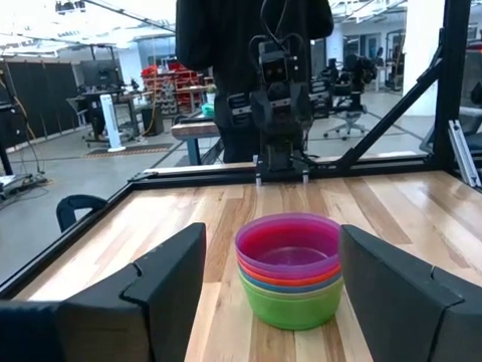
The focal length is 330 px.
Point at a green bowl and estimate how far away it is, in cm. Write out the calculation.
Location: (296, 315)
Endpoints: (249, 301), (337, 306)
Apparent size = sqrt((337 - 249)**2 + (306 - 301)**2) = 88 px
True size ~ 9.0 cm
Distance from the camera = focal length * true size / apparent size = 330 * 9.0 / 88 = 33.8 cm
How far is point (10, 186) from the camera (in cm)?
367.5
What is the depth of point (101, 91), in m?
5.041
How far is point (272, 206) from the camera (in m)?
0.630
